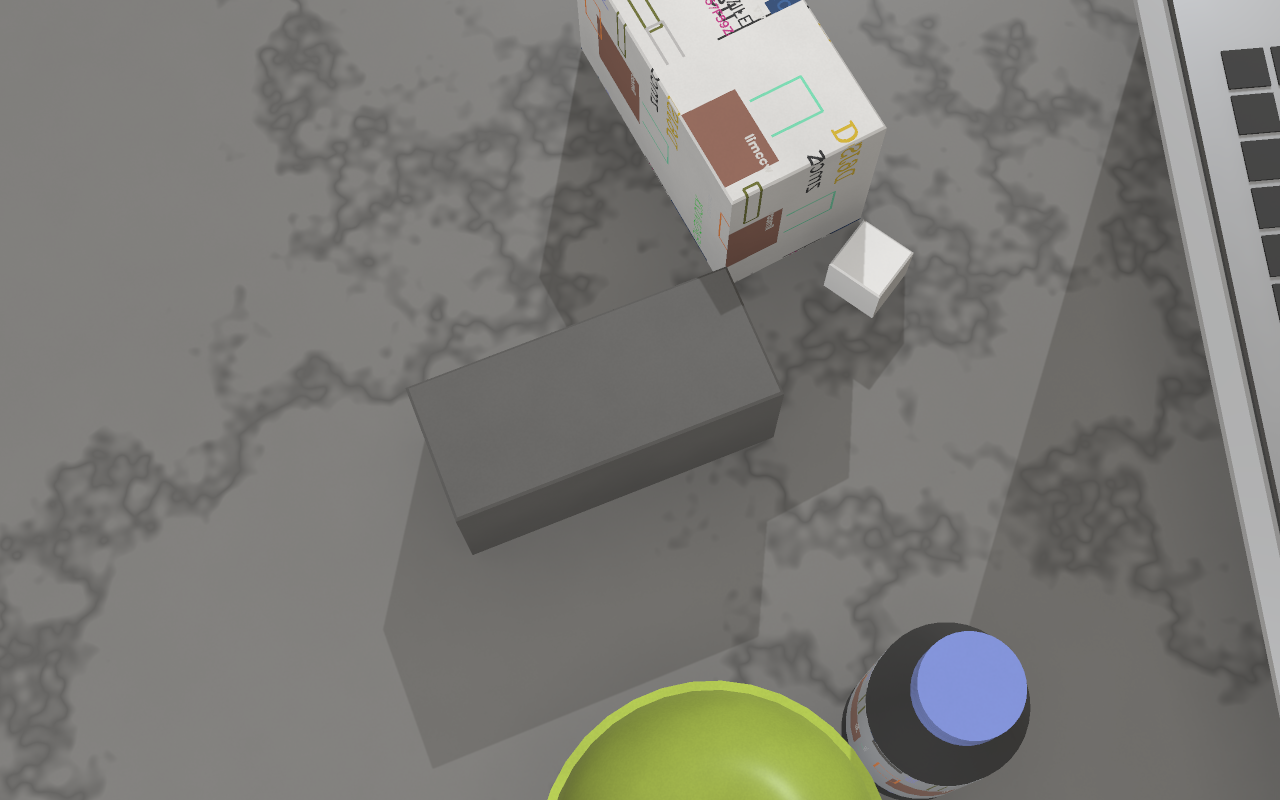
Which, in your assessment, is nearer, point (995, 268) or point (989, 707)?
point (989, 707)

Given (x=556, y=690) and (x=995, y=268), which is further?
(x=995, y=268)

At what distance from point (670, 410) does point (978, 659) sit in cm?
13.8

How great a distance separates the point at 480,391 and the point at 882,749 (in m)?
0.172

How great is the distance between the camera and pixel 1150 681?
56.2 cm

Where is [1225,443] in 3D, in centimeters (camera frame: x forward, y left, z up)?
(38.8, -13.9, -1.0)

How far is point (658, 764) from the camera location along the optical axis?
1.796 ft

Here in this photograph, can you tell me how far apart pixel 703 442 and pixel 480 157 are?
0.150 meters

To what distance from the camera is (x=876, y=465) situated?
23.06 inches

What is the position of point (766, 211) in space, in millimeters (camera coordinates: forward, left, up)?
(556, -43, 64)

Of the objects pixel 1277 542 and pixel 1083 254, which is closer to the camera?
pixel 1277 542

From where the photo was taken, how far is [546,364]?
1.780 feet

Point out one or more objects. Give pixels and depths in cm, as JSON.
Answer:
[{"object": "bottle", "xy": [938, 711], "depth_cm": 44.7}]

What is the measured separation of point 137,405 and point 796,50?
26.7 cm

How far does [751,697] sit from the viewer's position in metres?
0.531

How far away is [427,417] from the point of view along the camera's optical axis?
1.763ft

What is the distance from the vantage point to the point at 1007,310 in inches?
23.74

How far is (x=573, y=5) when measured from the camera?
64.3 centimetres
